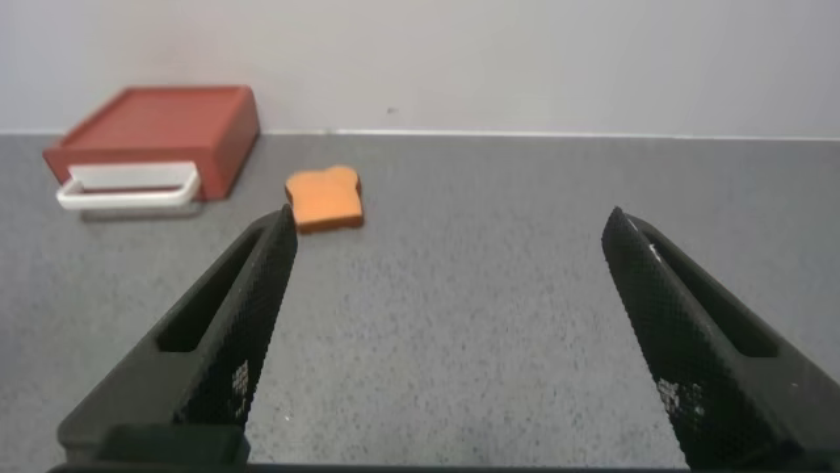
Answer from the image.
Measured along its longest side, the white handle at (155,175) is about 16 centimeters.
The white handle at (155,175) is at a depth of 52 centimeters.
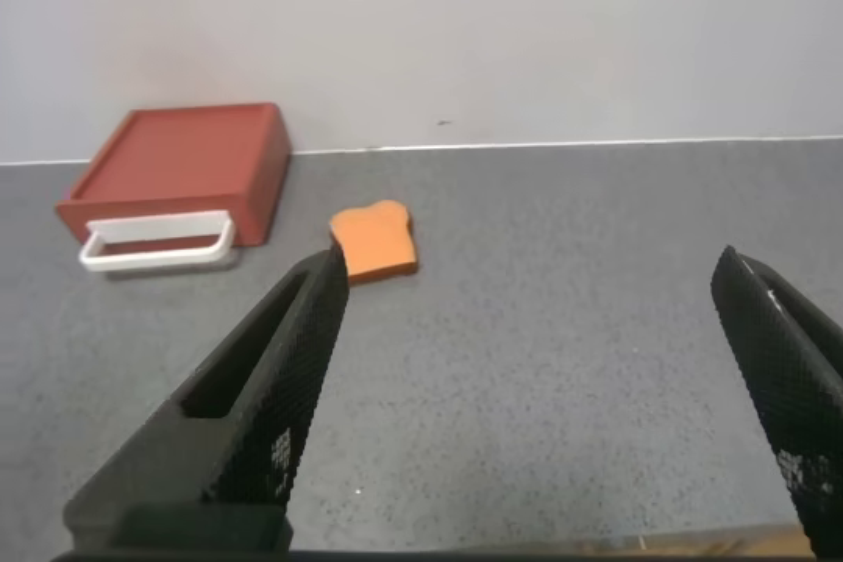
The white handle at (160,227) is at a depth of 56 centimeters.
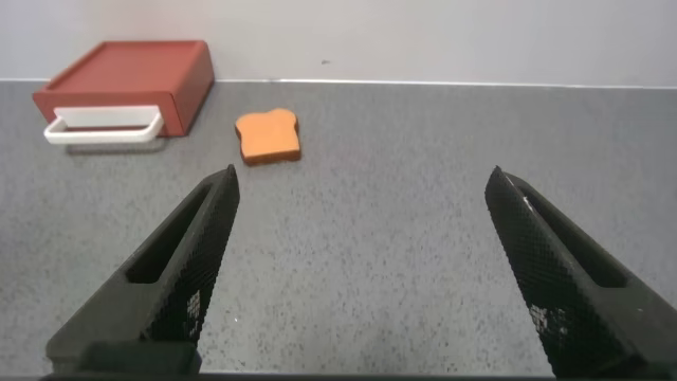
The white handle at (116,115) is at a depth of 50 centimeters.
